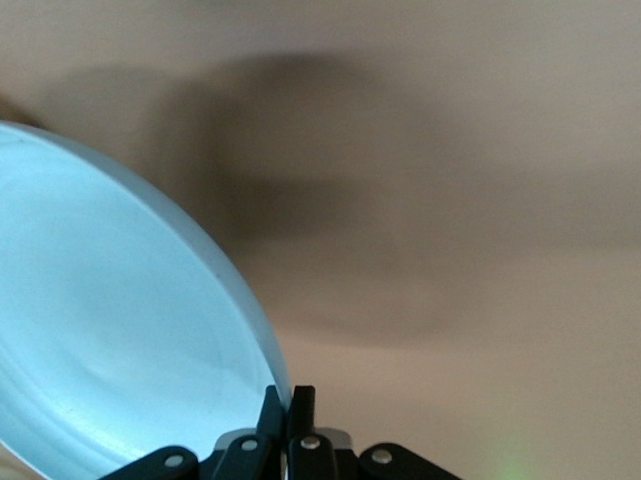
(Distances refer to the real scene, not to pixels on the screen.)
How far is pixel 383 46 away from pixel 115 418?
21.9 centimetres

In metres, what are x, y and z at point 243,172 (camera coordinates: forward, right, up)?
(0.242, -0.043, 0.038)

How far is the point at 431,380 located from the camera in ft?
1.039

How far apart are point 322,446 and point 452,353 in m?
0.206

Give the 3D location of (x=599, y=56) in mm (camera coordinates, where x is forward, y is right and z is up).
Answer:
(175, 113, 75)

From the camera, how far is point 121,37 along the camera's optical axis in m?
0.211

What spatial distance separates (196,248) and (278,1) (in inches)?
4.79

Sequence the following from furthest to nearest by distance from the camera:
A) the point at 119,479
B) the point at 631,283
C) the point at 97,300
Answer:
1. the point at 631,283
2. the point at 97,300
3. the point at 119,479

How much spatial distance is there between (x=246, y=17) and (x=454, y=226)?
0.147 m

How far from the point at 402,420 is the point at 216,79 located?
293 mm

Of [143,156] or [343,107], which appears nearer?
[343,107]

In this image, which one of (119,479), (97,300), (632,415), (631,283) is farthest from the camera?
(632,415)

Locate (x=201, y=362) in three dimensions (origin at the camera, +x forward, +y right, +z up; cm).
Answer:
(18.1, -5.0, -5.2)

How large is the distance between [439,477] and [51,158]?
0.508 feet

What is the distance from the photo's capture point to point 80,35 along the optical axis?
21.4 cm

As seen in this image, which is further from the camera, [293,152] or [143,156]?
[143,156]

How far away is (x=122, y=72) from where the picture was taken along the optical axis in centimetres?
22.2

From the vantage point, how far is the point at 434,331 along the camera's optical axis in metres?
0.288

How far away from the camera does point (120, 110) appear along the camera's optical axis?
0.236 meters

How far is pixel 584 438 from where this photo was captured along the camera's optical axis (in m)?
0.320

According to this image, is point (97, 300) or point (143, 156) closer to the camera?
point (97, 300)

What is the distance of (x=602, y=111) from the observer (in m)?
0.187

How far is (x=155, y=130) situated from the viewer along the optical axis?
0.239 m
